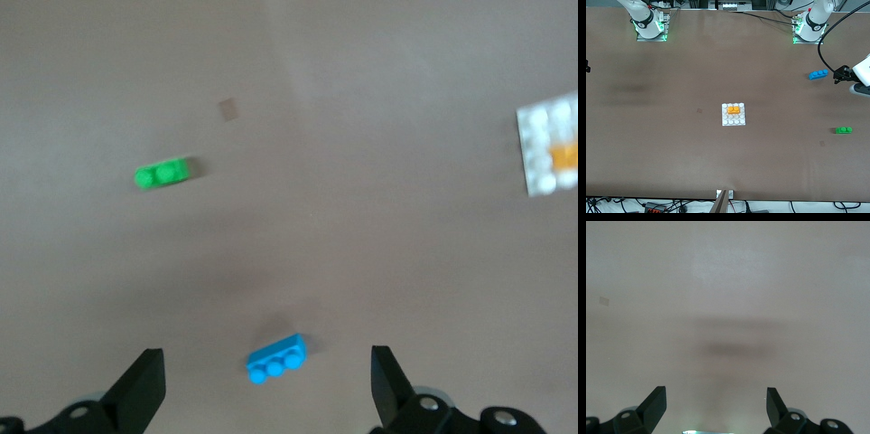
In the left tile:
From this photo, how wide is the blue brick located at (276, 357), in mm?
The width across the blue brick located at (276, 357) works out to 53 mm.
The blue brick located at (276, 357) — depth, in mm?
The camera is separated from the blue brick located at (276, 357) by 567 mm.
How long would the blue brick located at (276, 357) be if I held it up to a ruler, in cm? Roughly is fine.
Tip to tip, the blue brick located at (276, 357) measures about 10 cm.
